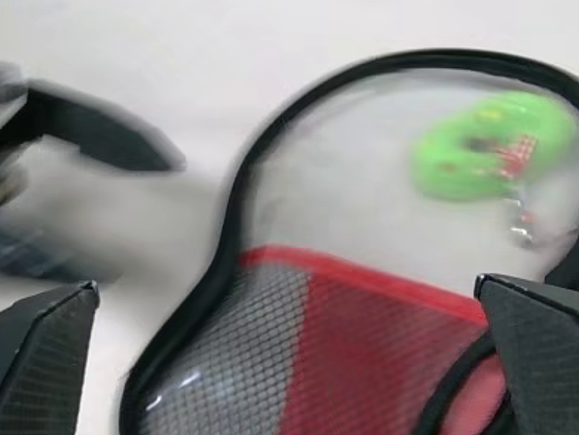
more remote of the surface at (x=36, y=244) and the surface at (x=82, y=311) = surface at (x=36, y=244)
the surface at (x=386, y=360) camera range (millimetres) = 239
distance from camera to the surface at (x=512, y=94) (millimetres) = 338
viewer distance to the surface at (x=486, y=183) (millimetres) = 302
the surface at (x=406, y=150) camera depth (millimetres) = 328
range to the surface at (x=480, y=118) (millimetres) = 329
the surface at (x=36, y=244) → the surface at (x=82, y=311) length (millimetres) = 144
